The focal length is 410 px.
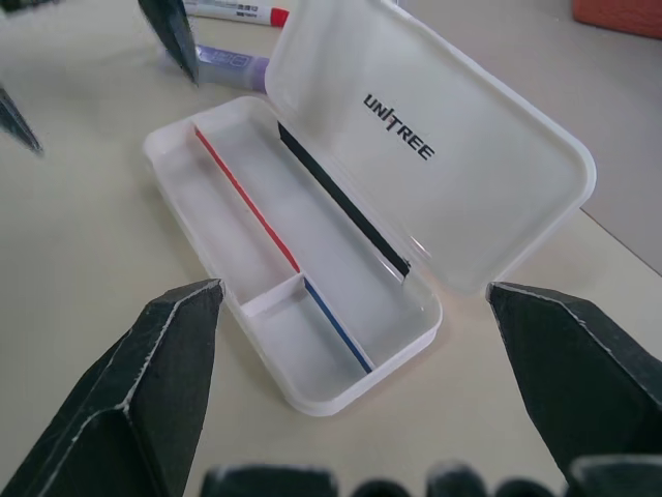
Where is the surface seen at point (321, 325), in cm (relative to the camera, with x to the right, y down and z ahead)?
(-0.3, 3.9, 20.8)

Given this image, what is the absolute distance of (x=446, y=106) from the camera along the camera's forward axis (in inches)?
7.70

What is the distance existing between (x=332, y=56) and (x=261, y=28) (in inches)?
5.58

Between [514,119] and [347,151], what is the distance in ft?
0.302

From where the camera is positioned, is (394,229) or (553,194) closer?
(553,194)

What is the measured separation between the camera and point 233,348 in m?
0.202

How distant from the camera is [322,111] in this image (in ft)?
0.803

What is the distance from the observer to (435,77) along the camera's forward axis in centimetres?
19.8

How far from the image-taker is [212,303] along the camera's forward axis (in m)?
0.092

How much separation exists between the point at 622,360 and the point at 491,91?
150 millimetres

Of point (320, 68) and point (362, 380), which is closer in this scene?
point (362, 380)

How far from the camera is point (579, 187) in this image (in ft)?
0.533

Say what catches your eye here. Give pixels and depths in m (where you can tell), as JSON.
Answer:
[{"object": "thin blue pen", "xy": [337, 326], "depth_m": 0.204}, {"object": "red cap", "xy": [279, 18]}, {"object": "thin black pen", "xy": [341, 202], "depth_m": 0.239}, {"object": "thin all-red pen", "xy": [247, 198], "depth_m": 0.237}, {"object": "short stubby purple highlighter", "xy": [230, 67], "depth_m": 0.293}]

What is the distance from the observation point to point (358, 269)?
22.3 centimetres

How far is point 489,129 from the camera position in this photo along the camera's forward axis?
183 millimetres

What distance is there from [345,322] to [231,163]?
0.127 meters

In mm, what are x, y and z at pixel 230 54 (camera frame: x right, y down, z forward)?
(-71, -143, 298)

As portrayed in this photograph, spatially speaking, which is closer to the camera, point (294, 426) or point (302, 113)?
point (294, 426)
